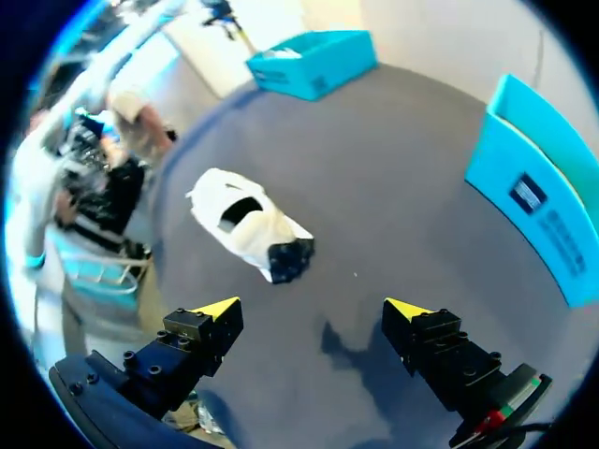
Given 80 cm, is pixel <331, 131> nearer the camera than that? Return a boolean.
True

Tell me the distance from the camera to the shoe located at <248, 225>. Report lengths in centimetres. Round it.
20 cm.

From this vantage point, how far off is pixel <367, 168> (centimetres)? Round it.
32 cm.

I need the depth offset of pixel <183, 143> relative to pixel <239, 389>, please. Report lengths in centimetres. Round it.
42 cm.

